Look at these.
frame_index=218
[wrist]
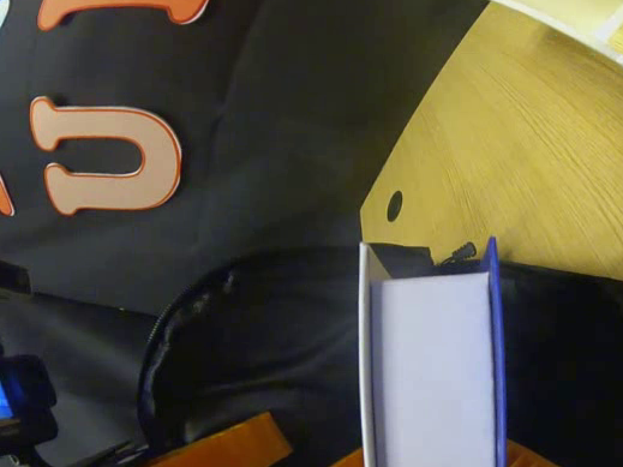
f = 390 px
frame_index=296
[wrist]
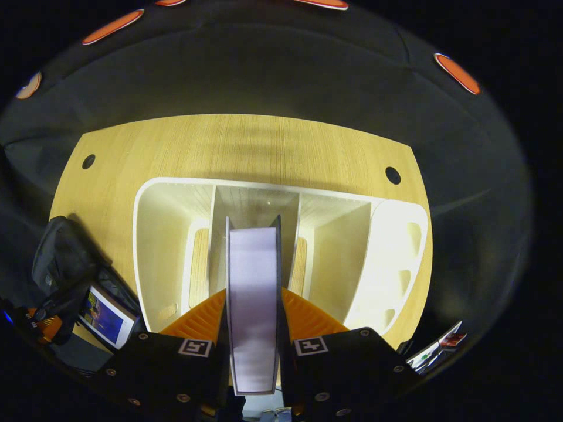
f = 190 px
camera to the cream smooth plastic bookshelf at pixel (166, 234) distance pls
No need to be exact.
224 mm
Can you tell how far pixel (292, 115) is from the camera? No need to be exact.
401 mm
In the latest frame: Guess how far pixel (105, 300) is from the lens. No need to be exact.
204 mm
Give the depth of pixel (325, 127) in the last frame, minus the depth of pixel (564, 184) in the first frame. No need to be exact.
167 mm
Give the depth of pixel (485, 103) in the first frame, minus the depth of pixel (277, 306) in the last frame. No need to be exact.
303 mm
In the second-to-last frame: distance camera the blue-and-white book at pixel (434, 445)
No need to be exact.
84 mm
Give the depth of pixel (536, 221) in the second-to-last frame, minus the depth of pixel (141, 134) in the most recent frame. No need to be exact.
-63 mm
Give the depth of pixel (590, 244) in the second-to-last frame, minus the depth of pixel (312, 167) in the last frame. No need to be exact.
-168 mm
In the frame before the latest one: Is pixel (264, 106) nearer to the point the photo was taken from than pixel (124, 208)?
yep
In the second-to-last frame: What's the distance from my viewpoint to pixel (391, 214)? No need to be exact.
638 mm
